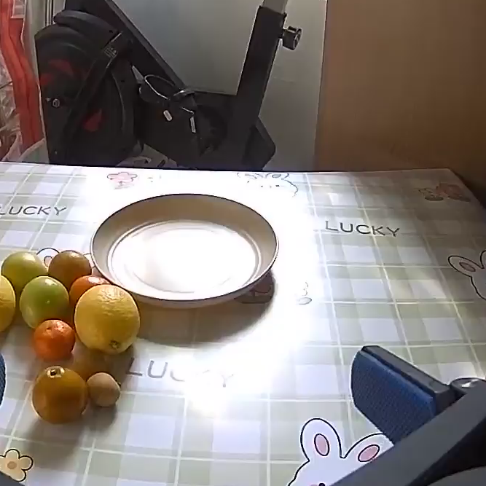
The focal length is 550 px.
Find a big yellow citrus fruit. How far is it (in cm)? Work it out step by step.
Position in the image: (104, 312)
Edges: (107, 284), (107, 353)
Span in pixels = 353 - 284 = 69 px
True span ≈ 5.7 cm
Distance = focal length × true span / span in pixels = 550 × 5.7 / 69 = 45.4 cm
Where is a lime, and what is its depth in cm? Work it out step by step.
Position in the image: (43, 299)
Edges: (19, 306), (67, 293)
Span in pixels = √((67 - 19)² + (306 - 293)²) = 50 px
True span ≈ 4.4 cm
Distance = focal length × true span / span in pixels = 550 × 4.4 / 50 = 48.4 cm
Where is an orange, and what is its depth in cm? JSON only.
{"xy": [60, 391], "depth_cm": 38.0}
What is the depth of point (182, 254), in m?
0.567
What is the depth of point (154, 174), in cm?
73.8
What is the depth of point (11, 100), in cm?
134.8
